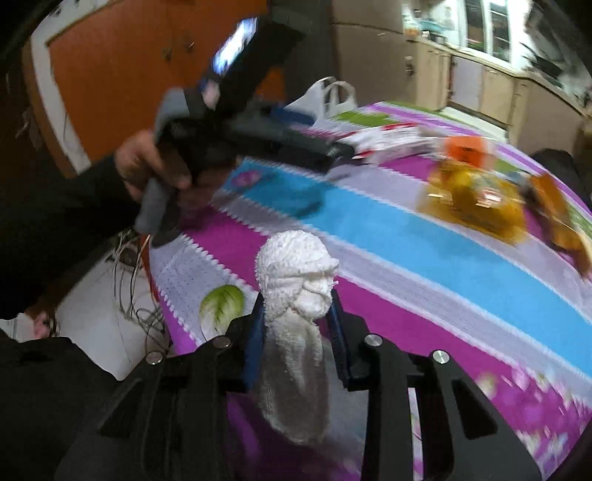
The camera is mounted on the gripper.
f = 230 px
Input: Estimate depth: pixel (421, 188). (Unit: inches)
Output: It's about 8.3in away.
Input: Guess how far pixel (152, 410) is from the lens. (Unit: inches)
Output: Pixel (152, 410) sits about 1.7in away.
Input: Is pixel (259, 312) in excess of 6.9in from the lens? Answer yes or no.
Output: No
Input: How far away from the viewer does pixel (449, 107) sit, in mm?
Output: Pixel (449, 107) sits about 1993mm away.
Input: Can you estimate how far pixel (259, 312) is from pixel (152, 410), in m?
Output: They're about 0.066m apart.
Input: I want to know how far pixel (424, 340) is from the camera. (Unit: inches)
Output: That's 4.7in.
